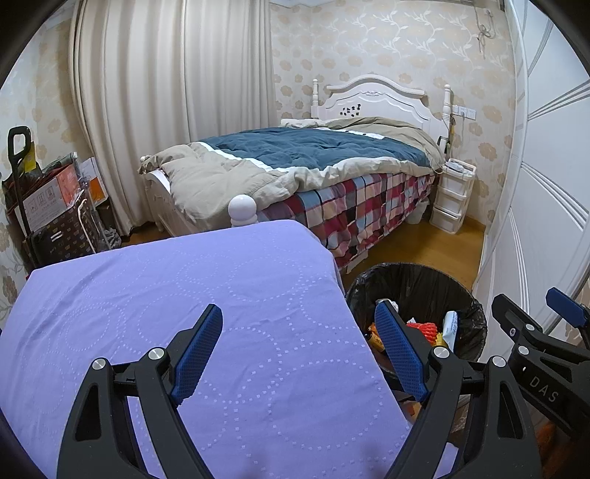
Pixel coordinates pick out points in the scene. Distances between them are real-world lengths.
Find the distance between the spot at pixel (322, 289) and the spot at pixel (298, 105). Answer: I get 2.74 metres.
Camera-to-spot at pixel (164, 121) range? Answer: That's 1.46 metres.
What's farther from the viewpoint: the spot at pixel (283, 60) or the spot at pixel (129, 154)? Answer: The spot at pixel (283, 60) is more distant.
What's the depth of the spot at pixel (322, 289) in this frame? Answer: I'd say 0.29 metres.
